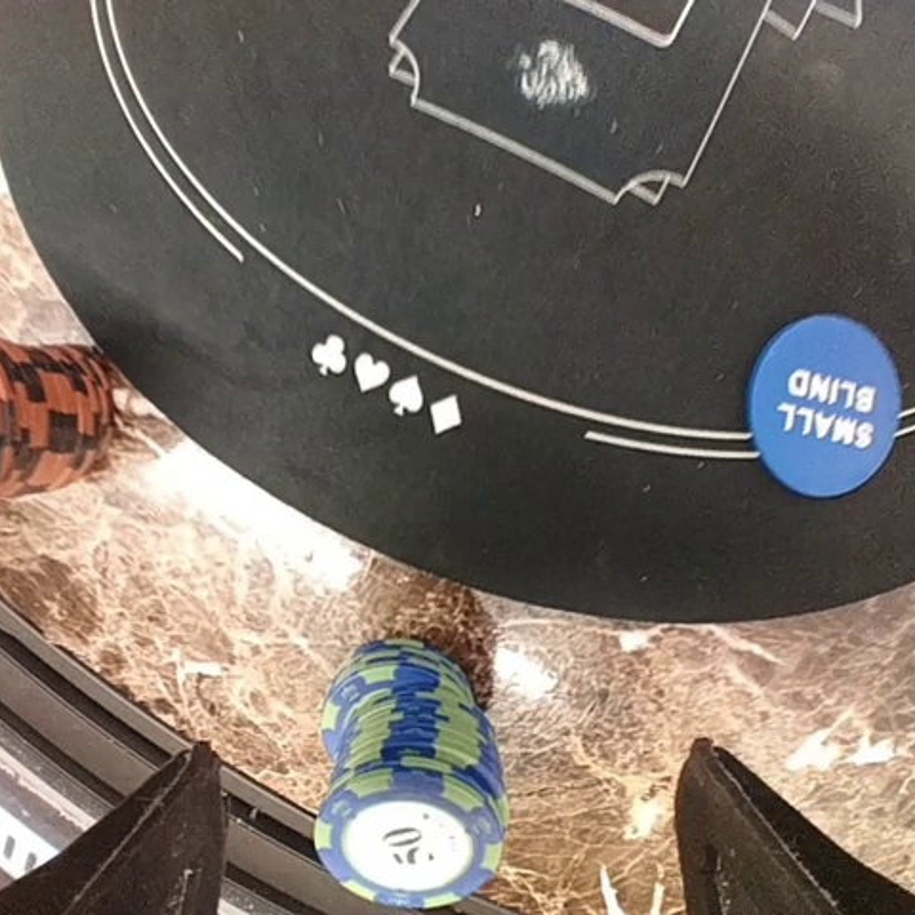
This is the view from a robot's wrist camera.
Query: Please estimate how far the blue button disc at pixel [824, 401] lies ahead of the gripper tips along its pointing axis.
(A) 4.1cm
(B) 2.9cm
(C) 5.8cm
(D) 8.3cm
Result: (D) 8.3cm
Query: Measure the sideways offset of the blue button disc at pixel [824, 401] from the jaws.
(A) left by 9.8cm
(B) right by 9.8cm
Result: (B) right by 9.8cm
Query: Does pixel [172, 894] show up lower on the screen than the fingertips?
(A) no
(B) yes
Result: (B) yes
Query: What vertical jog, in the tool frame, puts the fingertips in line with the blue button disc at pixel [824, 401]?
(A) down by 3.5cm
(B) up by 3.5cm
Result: (B) up by 3.5cm
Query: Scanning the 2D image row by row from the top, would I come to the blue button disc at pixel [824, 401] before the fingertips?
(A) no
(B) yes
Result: (B) yes
